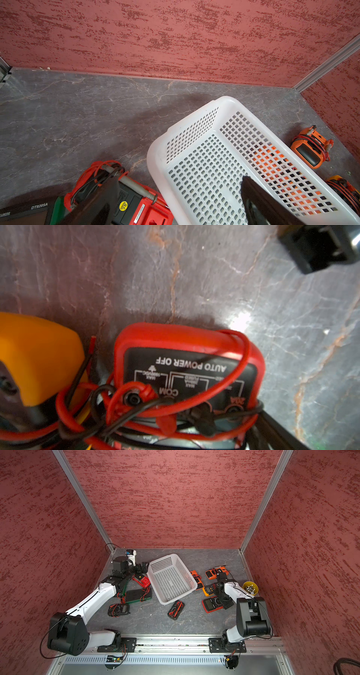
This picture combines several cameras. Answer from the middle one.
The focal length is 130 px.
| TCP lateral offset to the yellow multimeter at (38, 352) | 6.4 cm to the left |
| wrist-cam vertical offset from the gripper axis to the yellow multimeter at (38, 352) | 5.6 cm up |
